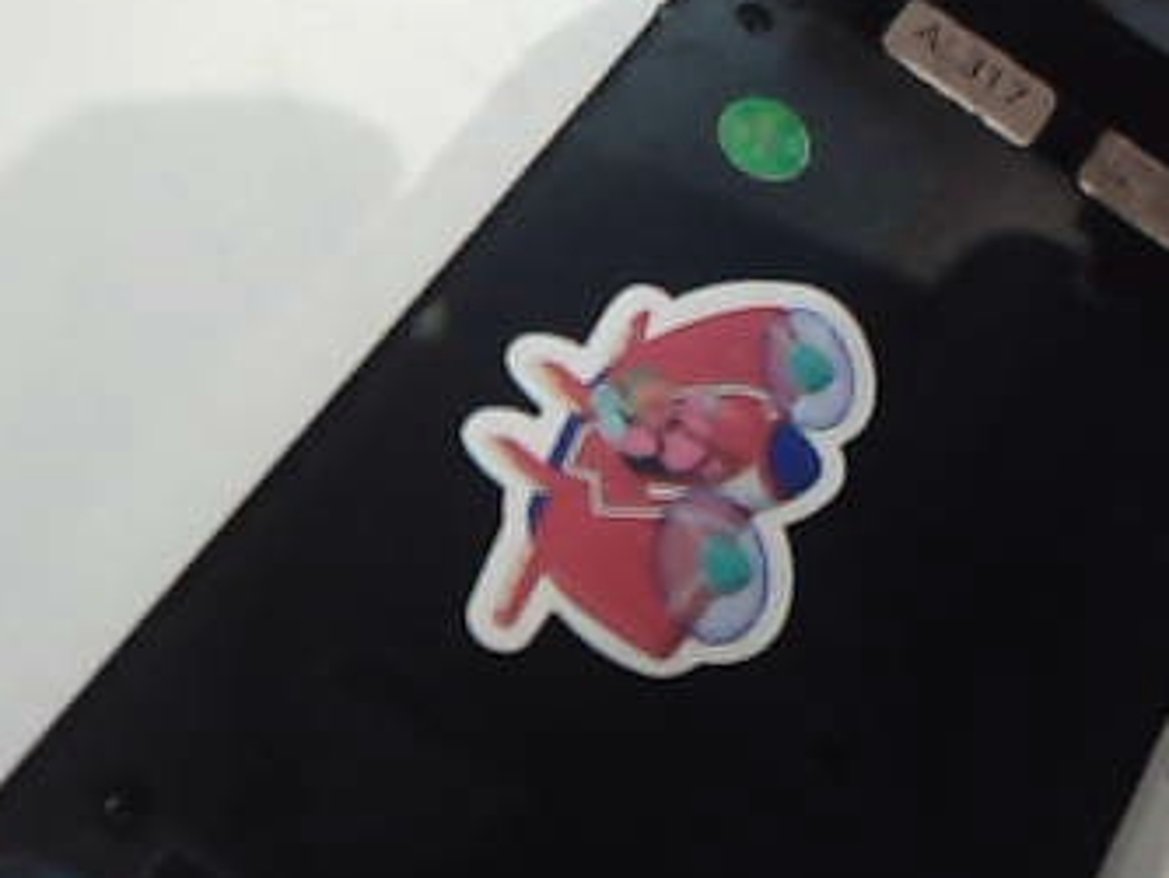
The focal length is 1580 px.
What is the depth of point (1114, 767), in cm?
13.9
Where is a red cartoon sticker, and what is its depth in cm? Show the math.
Pixel: (687, 432)
Edge pixels: (498, 480), (841, 480)
Size in pixels = 841 - 498 = 343 px
Actual size ~ 3.2 cm
Depth = focal length * actual size / size in pixels = 1580 * 3.2 / 343 = 14.7 cm
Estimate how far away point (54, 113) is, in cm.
17.0
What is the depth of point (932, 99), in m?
0.165
